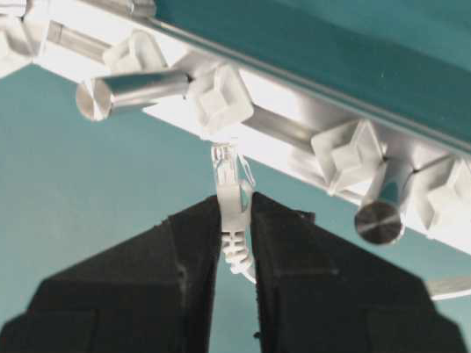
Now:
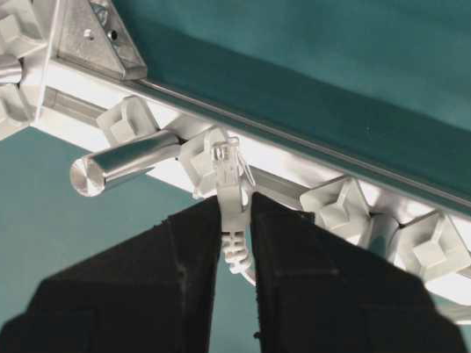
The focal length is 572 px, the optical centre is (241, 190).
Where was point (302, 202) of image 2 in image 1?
[313, 145]
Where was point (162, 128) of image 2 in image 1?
[170, 66]
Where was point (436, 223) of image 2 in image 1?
[452, 166]
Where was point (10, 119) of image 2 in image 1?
[13, 54]
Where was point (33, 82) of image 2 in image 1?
[38, 18]
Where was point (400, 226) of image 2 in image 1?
[414, 170]
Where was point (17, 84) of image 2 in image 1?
[21, 18]
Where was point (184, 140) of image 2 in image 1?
[193, 78]
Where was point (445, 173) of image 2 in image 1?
[461, 122]
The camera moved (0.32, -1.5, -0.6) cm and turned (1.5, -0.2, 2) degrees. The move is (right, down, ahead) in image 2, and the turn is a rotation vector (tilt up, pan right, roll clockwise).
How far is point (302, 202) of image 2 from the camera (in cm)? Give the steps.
Same point in image 1: (313, 145)
Lens distortion: small
With the camera's turn undone = (313, 145) rotated by (-1.5, 0.2, -2) degrees = (314, 158)
Shift in y = 158 - 202 = -44 px
Pixels from centre = 158 - 190 = -32 px
Depth = (focal length × move down - pixels from centre × move ahead) / shift = (572 × (-1.5) - (-32) × (-0.6)) / (-44) = (-858 - 19.2) / (-44) = -877.2 / (-44) = 19.9 cm
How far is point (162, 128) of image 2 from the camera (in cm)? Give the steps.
Same point in image 1: (170, 66)
Lens distortion: small
With the camera's turn undone = (170, 66) rotated by (-1.5, 0.2, -2) degrees = (168, 84)
Shift in y = 84 - 128 = -44 px
Pixels from centre = 84 - 190 = -106 px
Depth = (focal length × move down - pixels from centre × move ahead) / shift = (572 × (-1.5) - (-106) × (-0.6)) / (-44) = (-858 - 63.6) / (-44) = -921.6 / (-44) = 20.9 cm
